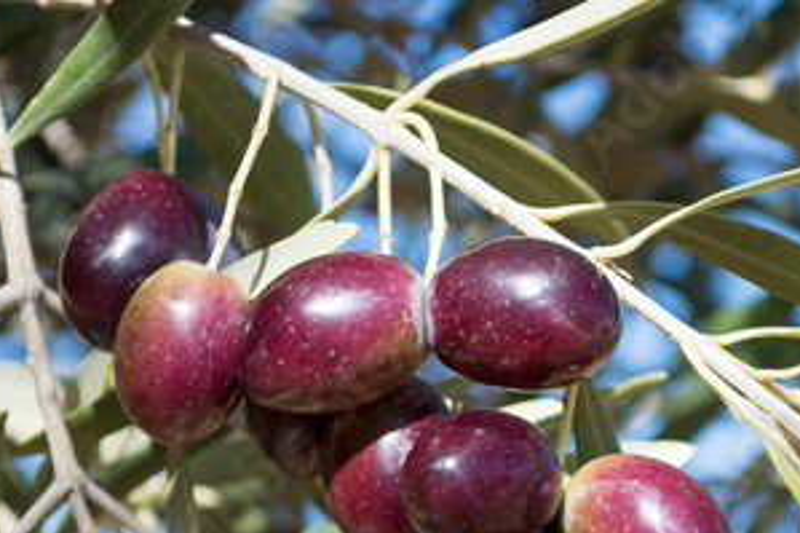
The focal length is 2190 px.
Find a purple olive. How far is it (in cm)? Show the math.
Location: (335, 333)
Opposite edges: (244, 381), (421, 287)
Size in pixels = √((421 - 244)² + (381 - 287)²) = 200 px
Physical size ≈ 2.3 cm
Distance from the camera = focal length · physical size / size in pixels = 2190 · 2.3 / 200 = 25.2 cm
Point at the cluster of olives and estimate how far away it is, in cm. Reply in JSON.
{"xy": [408, 429], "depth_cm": 26.5}
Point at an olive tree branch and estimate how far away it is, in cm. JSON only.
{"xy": [541, 229], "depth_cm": 26.2}
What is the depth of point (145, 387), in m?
0.27
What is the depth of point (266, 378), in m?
0.26
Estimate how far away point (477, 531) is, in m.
0.25
